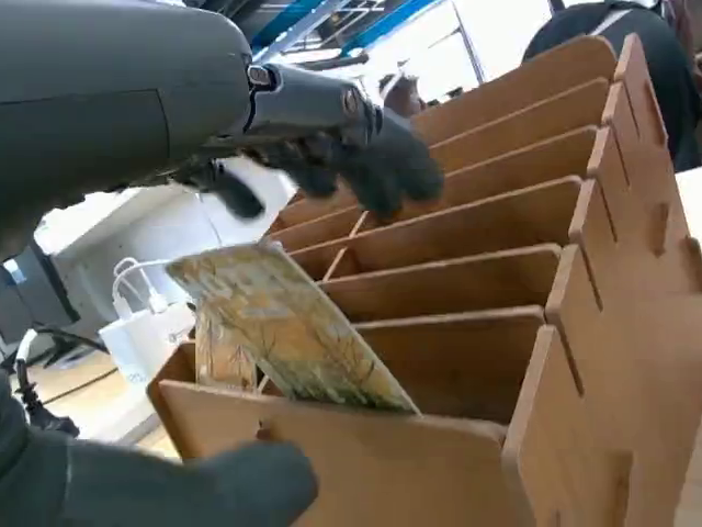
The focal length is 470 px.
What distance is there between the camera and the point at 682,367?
16.7 cm

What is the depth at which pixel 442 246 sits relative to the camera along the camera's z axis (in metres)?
0.177

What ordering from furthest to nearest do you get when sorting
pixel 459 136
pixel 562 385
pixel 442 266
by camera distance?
pixel 459 136, pixel 442 266, pixel 562 385

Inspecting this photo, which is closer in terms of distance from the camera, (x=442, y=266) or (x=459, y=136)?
(x=442, y=266)

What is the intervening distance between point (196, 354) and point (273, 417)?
3.45 inches

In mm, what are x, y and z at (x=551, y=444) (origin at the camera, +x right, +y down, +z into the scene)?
(40, 37, 97)

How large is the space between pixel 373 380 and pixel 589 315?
0.056 metres

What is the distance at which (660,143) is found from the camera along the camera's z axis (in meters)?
0.182

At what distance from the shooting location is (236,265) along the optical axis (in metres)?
0.105

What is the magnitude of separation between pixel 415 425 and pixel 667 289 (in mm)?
112

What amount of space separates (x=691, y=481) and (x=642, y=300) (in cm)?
6.1

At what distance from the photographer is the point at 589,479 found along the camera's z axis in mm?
107

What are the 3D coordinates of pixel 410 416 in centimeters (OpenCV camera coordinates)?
(1.4, 3.6, 11.2)

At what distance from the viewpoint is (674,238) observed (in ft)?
0.585

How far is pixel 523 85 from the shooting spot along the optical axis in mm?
206

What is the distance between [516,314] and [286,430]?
8.2 cm

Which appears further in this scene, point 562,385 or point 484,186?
point 484,186

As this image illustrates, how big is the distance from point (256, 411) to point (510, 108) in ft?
0.542

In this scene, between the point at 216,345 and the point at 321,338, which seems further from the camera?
the point at 216,345

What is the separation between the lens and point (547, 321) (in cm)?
10.9

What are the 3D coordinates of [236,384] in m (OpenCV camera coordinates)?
(-0.050, 0.053, 0.202)

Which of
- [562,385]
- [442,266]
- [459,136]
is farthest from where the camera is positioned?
[459,136]

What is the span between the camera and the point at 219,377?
0.211 meters
